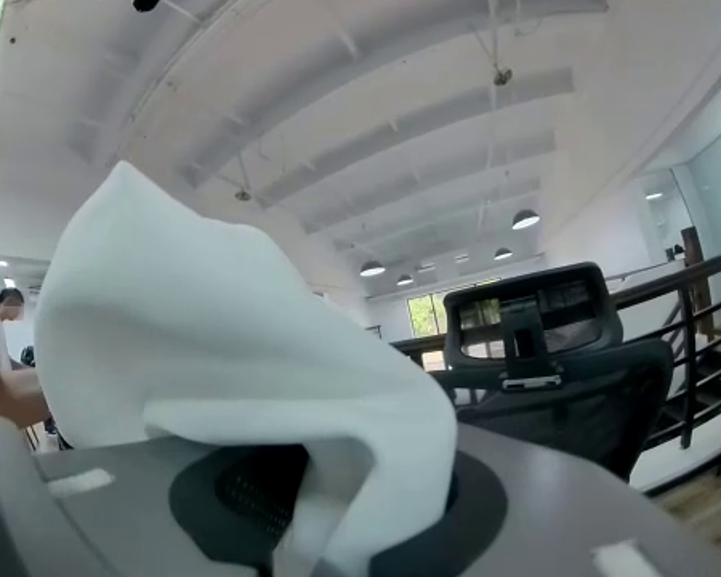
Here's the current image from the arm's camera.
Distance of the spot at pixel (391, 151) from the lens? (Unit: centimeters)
355.1

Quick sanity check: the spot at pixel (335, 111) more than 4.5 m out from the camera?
no

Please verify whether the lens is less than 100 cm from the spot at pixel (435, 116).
no

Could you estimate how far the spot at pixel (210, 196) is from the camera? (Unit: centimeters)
339.4

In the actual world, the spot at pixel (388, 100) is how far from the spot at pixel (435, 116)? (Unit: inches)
31.5

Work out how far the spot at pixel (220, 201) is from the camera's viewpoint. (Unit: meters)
3.578

